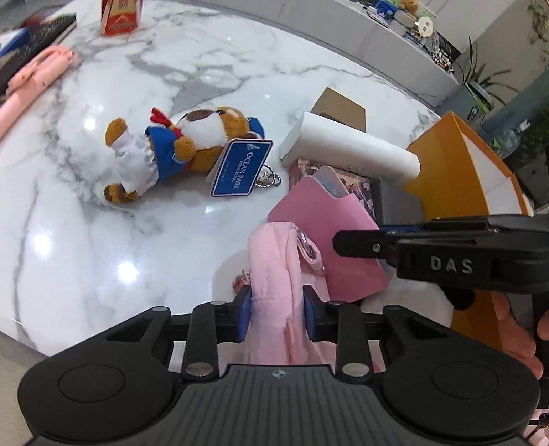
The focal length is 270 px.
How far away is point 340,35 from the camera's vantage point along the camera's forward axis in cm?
118.4

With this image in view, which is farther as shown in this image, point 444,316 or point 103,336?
point 444,316

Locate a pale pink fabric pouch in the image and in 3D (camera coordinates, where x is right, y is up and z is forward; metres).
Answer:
(274,272), at (0.000, -0.025, 0.133)

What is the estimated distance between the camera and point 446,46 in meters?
1.21

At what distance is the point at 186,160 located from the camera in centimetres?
16.5

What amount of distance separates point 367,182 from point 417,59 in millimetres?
1522

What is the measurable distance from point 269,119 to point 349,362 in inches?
10.41

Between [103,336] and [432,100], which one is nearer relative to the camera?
[103,336]

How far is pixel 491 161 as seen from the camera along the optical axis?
29.2 cm

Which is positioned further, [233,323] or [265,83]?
[265,83]

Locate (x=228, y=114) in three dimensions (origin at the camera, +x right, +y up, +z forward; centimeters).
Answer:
(-3.4, 7.9, 18.2)

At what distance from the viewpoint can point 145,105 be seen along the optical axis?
22.5 cm

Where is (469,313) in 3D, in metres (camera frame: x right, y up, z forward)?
(0.164, -0.075, 0.170)

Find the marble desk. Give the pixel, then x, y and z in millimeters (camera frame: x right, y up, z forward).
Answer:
(99, 240), at (-128, -12, 165)

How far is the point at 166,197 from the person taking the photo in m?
0.20

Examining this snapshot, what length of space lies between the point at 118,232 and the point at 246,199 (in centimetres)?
10.8

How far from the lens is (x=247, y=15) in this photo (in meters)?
1.11

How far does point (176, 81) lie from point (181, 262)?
202 millimetres

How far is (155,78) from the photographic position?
24.4cm
